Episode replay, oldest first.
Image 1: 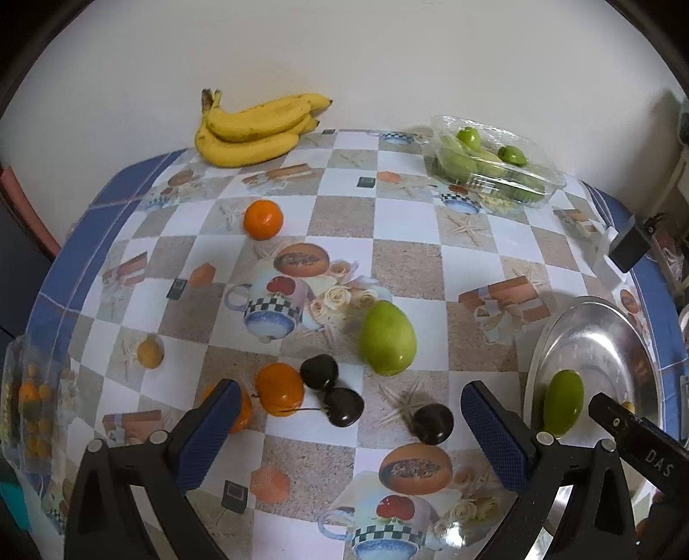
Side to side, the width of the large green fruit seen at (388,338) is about 0.045 m.
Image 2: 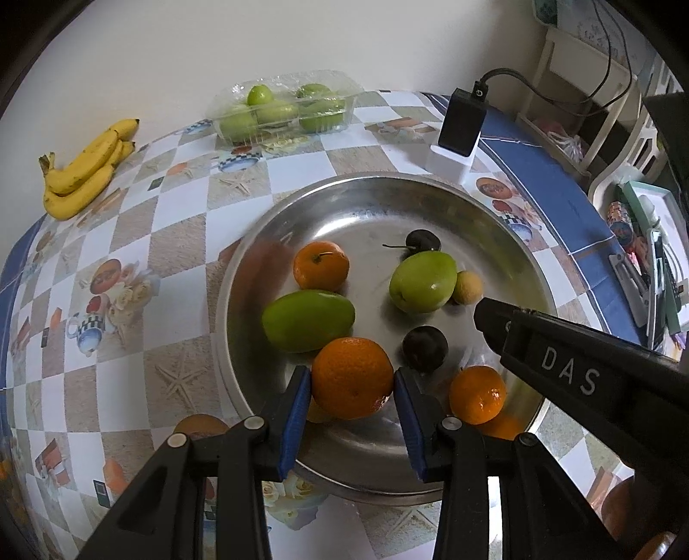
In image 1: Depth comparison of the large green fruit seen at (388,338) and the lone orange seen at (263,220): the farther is the lone orange.
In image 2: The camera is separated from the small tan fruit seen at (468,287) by 0.173 m.
